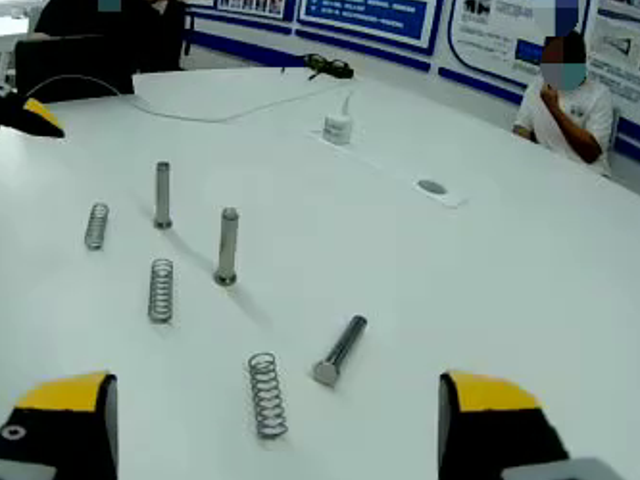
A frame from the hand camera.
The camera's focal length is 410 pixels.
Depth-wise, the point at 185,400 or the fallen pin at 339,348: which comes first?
point at 185,400
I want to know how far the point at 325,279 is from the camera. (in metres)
0.317
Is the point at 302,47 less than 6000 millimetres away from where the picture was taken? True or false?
true
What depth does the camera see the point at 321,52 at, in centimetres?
267.8
